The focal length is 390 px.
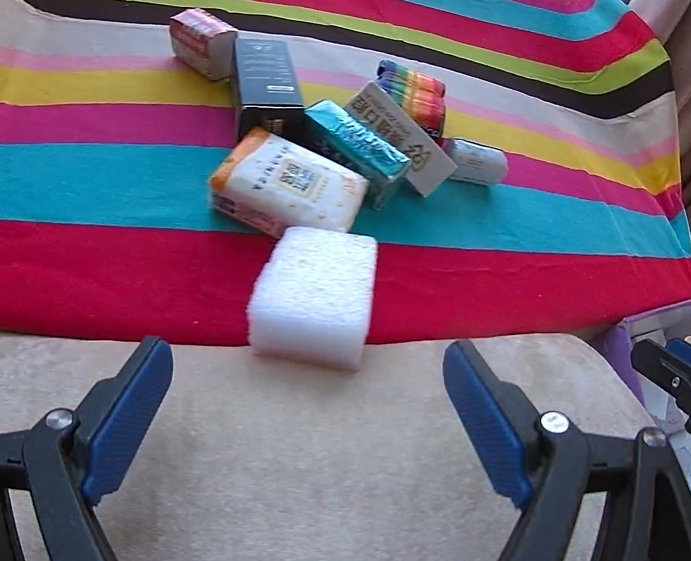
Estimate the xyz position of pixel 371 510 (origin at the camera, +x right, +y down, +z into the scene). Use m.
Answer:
(0.009, 0.071, 0.105)

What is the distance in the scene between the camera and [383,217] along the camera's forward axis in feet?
0.77

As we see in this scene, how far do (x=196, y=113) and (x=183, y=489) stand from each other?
22.9 cm

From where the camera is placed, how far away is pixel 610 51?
426 mm

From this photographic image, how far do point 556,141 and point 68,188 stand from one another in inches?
17.68

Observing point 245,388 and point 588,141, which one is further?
point 588,141

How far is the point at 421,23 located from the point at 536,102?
6.95 inches

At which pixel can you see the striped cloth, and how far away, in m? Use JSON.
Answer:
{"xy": [49, 181], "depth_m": 0.177}

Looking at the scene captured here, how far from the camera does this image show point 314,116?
216mm

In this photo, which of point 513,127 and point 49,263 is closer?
point 49,263

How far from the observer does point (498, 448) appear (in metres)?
0.08

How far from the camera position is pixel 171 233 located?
0.619ft

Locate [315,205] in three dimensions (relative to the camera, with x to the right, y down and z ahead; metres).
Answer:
(-0.015, -0.037, 0.189)

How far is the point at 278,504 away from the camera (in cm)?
10.1

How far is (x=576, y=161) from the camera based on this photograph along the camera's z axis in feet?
1.19

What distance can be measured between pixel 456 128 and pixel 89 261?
29.6 centimetres

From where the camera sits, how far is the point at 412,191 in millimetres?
254
